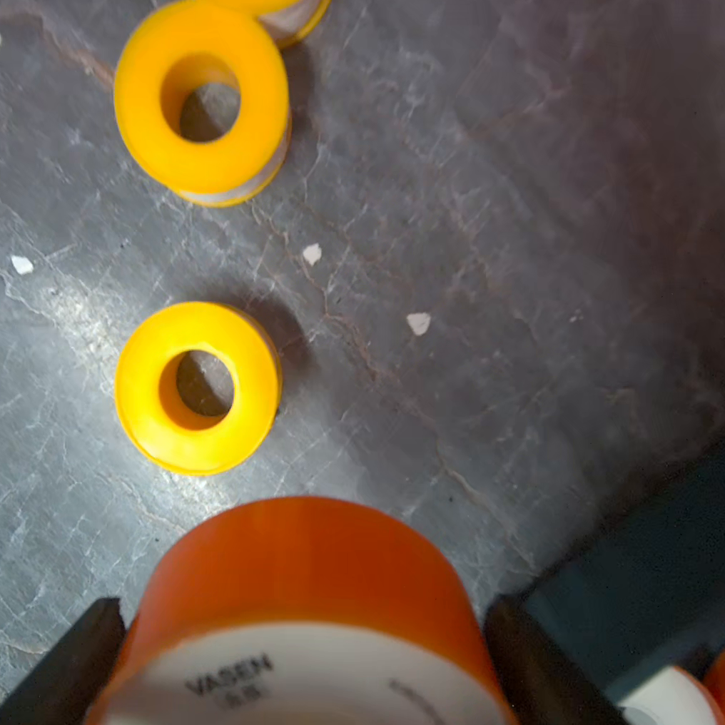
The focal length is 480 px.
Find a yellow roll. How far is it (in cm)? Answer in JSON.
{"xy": [197, 43], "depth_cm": 15.8}
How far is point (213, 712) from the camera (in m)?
0.072
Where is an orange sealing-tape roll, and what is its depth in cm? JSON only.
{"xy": [302, 671], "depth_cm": 6.8}
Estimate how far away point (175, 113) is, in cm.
17.2
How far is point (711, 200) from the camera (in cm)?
17.8
